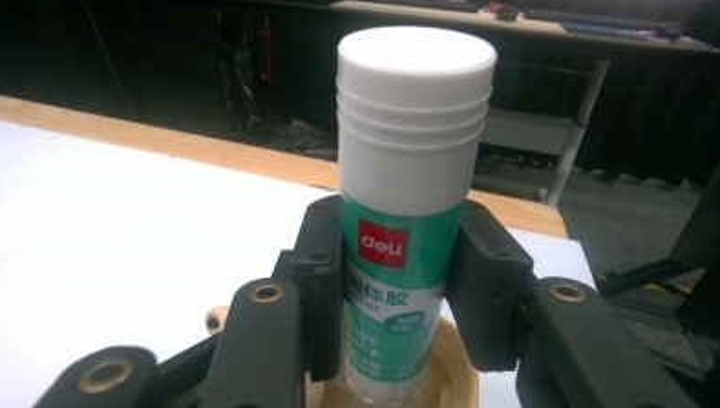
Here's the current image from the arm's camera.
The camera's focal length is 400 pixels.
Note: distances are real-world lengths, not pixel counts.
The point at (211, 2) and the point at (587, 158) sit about 186.1 cm from each other.
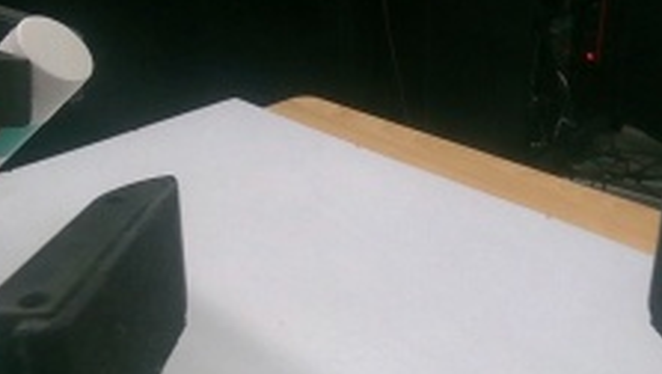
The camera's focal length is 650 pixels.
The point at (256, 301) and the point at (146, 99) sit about 92.3 cm from each other.
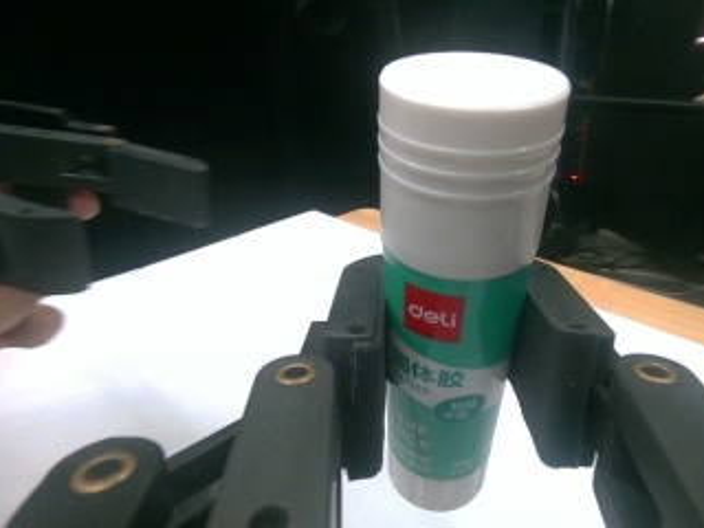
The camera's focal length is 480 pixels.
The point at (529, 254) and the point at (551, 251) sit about 198.6 cm from each other.
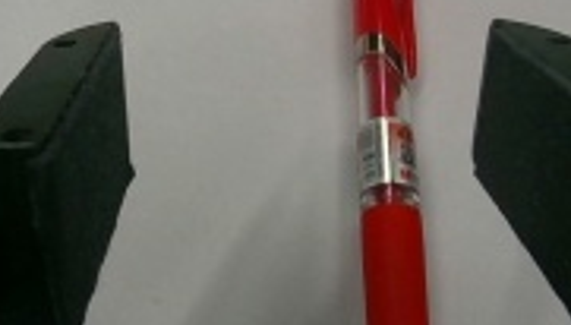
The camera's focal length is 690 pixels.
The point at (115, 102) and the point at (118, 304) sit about 4.7 cm from each other.
